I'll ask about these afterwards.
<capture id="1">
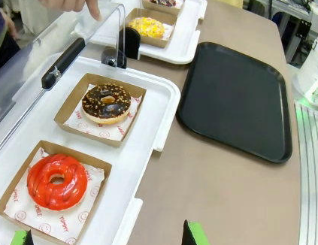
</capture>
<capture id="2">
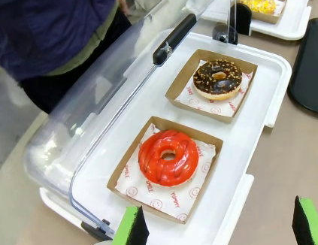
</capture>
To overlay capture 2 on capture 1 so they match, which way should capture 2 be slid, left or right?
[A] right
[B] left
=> [B] left
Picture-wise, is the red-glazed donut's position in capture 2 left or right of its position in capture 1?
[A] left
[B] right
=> [B] right
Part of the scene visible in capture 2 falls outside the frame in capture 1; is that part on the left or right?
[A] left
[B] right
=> [A] left
